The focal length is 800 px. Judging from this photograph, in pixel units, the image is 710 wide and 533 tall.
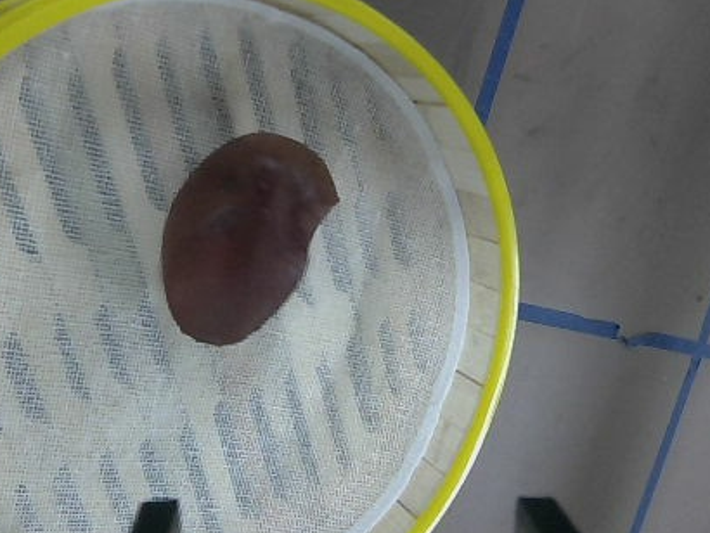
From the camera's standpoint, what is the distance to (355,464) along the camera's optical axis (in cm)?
31.0

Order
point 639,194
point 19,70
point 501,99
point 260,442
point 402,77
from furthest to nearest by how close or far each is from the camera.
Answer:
point 639,194, point 501,99, point 260,442, point 402,77, point 19,70

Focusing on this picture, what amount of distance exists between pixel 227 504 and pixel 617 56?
12.53 inches

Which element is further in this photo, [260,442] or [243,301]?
[260,442]

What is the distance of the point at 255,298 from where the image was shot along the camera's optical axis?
0.247 m

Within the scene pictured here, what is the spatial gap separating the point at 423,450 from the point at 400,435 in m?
0.012

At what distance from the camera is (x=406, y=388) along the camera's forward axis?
314 mm

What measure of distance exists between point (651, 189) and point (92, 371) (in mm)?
361

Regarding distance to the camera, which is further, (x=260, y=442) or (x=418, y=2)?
(x=418, y=2)

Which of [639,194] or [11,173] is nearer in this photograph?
[11,173]

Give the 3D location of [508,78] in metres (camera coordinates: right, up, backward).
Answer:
(0.077, 0.096, -0.413)

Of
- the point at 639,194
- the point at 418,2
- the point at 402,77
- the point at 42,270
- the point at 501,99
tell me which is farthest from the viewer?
the point at 639,194

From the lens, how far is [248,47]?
9.66 inches

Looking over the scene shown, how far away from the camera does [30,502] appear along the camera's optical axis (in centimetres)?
24.7

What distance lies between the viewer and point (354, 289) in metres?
0.294

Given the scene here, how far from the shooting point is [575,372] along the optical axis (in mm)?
495

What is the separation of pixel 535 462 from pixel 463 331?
23.1 centimetres

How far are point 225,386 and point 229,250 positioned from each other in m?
0.062

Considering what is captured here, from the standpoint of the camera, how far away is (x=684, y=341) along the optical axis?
542 mm

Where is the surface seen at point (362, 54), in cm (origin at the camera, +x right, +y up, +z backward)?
(0.2, 6.8, -25.5)

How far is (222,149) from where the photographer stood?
0.248 meters

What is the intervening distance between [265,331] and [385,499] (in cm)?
7.9

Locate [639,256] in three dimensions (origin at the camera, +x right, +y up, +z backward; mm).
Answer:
(171, 6, -498)
